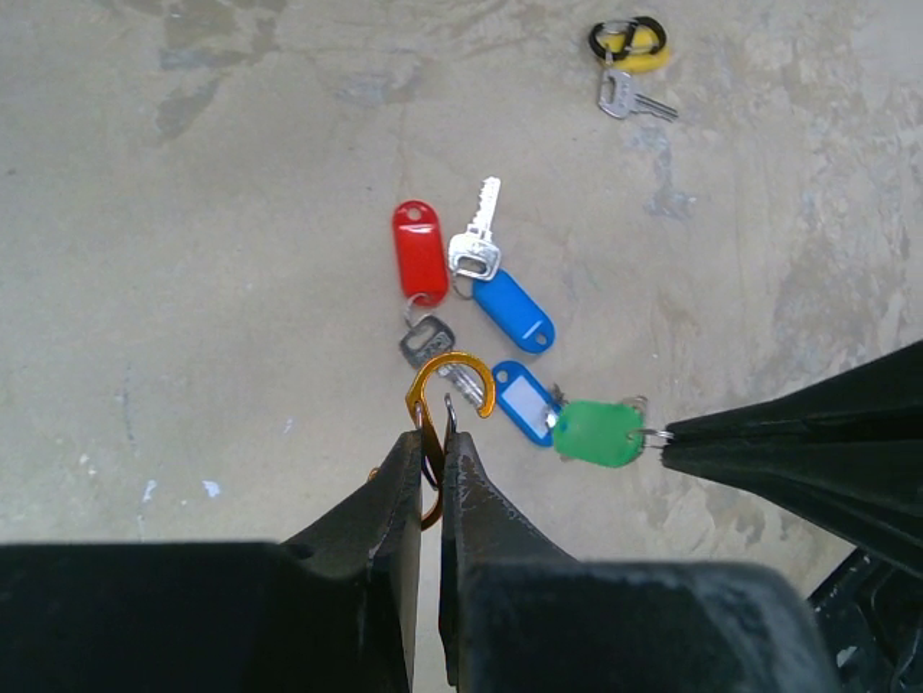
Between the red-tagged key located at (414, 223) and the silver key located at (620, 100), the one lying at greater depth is the silver key.
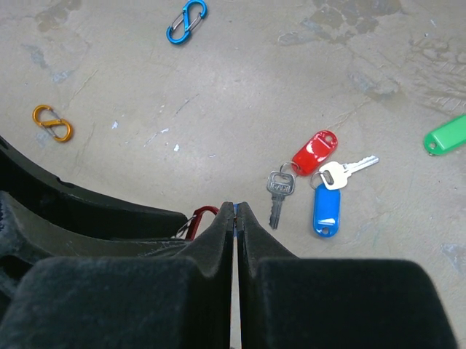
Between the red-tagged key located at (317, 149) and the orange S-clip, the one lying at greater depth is the orange S-clip.
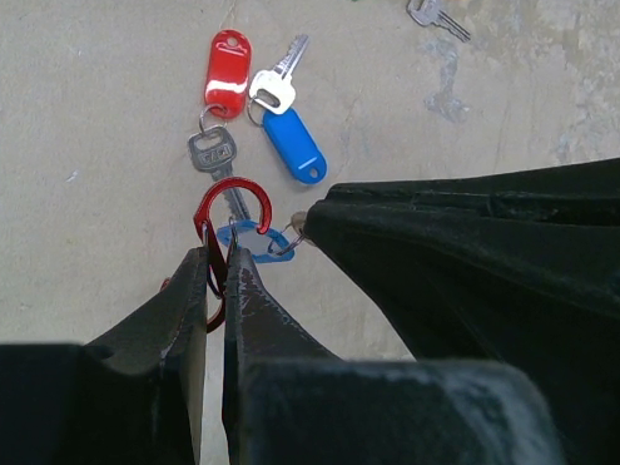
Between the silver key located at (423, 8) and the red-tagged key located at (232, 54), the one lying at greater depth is the silver key.
